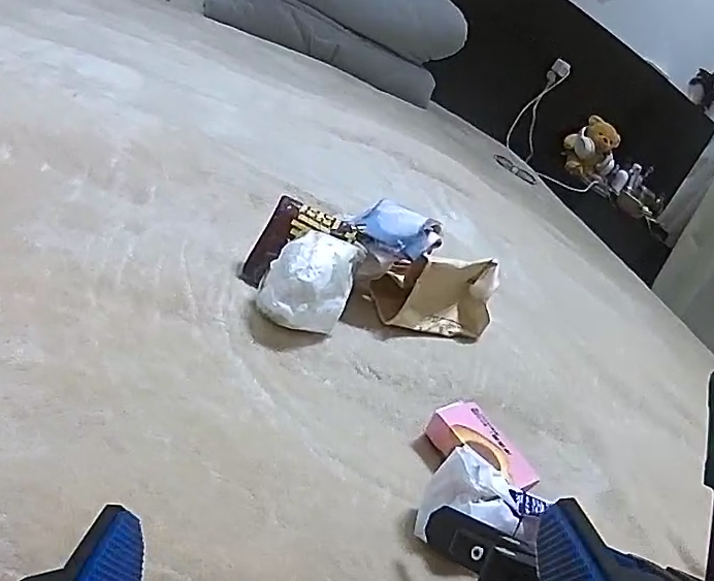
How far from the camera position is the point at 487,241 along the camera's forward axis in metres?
0.715

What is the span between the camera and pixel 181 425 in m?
0.258

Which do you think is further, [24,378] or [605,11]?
[605,11]

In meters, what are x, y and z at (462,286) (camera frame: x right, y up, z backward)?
(0.072, 0.003, -0.431)

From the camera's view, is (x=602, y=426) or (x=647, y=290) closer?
(x=602, y=426)

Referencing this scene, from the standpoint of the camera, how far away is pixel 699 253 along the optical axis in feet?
6.766

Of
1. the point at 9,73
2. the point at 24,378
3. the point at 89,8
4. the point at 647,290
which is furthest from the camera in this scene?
the point at 647,290

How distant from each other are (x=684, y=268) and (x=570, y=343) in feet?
5.886

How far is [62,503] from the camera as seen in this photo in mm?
196

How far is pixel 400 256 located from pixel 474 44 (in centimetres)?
190.7

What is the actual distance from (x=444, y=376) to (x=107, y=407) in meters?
0.217

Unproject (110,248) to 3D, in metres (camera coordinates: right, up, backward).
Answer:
(-0.134, 0.025, -0.331)

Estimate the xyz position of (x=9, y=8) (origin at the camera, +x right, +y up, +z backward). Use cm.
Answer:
(-42.1, 35.8, -64.9)

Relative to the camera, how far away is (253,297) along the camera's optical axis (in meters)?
0.371

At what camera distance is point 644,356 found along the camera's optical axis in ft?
2.449

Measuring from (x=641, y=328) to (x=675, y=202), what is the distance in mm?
1796

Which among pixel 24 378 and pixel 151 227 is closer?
pixel 24 378

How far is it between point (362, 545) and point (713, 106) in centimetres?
272.9

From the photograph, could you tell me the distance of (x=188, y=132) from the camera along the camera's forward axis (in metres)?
0.485

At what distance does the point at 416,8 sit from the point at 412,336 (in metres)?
1.422

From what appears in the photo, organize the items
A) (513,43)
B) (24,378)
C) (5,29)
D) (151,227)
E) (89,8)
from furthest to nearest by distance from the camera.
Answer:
(513,43)
(89,8)
(5,29)
(151,227)
(24,378)

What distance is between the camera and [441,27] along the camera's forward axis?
162.2 centimetres

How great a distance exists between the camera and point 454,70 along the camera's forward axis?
6.874 feet
